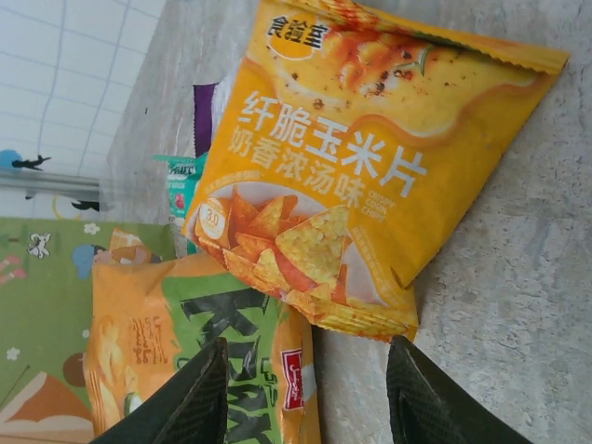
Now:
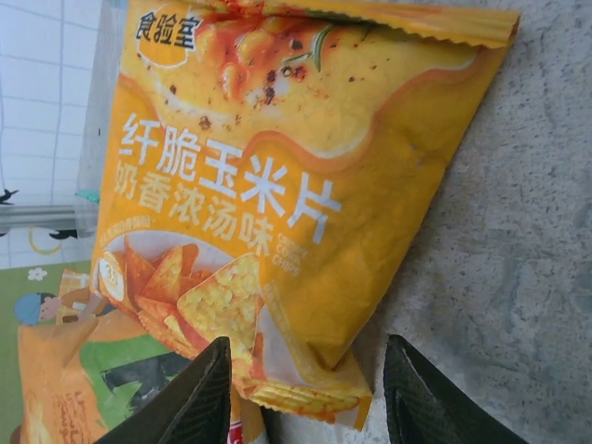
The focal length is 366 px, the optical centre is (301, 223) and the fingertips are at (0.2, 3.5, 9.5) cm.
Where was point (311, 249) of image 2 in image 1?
[398, 201]
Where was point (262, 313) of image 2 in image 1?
[348, 249]
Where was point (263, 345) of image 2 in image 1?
[347, 273]
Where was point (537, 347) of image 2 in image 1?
[555, 279]
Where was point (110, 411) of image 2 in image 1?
[184, 334]
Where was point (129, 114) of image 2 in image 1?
[252, 91]
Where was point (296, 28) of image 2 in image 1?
[405, 43]
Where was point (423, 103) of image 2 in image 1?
[496, 106]
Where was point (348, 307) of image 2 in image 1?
[423, 243]
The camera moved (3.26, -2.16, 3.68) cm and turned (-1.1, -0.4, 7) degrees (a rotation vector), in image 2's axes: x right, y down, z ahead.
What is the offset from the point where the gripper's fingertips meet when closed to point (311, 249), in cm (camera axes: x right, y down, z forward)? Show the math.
Match in image 1: (398, 201)
Lens distortion: small
With the camera's turn undone = (398, 201) rotated by (1.1, 0.4, -7) degrees = (397, 182)
Shift in x = 397 − 311 = 86 px
Pixels from centre = 397 − 301 = 96 px
Depth = (focal length × move right − pixels from centre × move ahead) / shift = (366 × 3.26 − 96 × 3.68) / 86 = (1193.16 − 353.28) / 86 = 839.88 / 86 = 9.8 cm
Right of the camera = (x − centre x) × depth / focal length = (311 − 301) × 9.8 / 366 = 0.3 cm
Down from the camera = (y − centre y) × depth / focal length = (249 − 223) × 9.8 / 366 = 0.7 cm
Offset = (right, down, depth) − fingertips = (0.3, 0.7, 9.8) − (0.2, 3.5, 9.5) = (0.1, -2.8, 0.3) cm
Would closing now pinch that exact spot? no
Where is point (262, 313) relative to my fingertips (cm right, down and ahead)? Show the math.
Match in image 1: (348, 249)
Lens distortion: small
With the camera's turn undone = (348, 249) rotated by (1.1, 0.4, -7) degrees = (353, 236)
Shift in x = 353 − 262 = 91 px
Pixels from centre = 353 − 301 = 52 px
Depth = (focal length × move right − pixels from centre × move ahead) / shift = (366 × 3.26 − 52 × 3.68) / 91 = (1193.16 − 191.36) / 91 = 1001.8 / 91 = 11.0 cm
Right of the camera = (x − centre x) × depth / focal length = (262 − 301) × 11.0 / 366 = -1.2 cm
Down from the camera = (y − centre y) × depth / focal length = (313 − 223) × 11.0 / 366 = 2.7 cm
Offset = (right, down, depth) − fingertips = (-1.2, 2.7, 11.0) − (0.2, 3.5, 9.5) = (-1.4, -0.8, 1.5) cm
Would closing now pinch that exact spot? no
